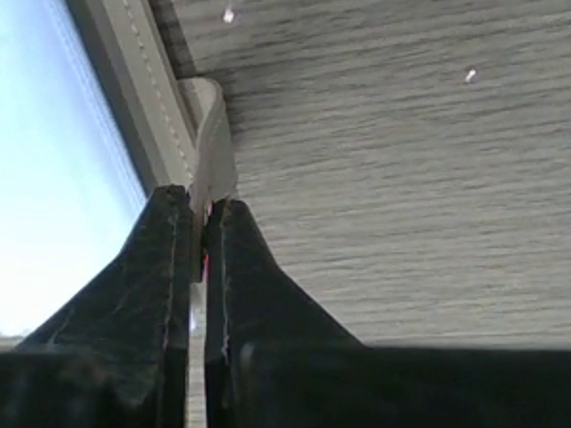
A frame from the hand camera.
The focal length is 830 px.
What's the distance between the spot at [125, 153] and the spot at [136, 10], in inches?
Roughly 1.3 inches in a straight line.
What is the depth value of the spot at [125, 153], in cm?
Maybe 17.7 centimetres.
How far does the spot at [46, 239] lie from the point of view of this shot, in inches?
The camera is 7.5 inches from the spot at [46, 239].
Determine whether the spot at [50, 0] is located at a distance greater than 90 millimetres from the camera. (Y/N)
Y
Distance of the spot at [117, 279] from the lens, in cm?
The camera is 10.4 centimetres from the spot at [117, 279].
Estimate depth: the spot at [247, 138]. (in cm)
That's 18.2 centimetres.
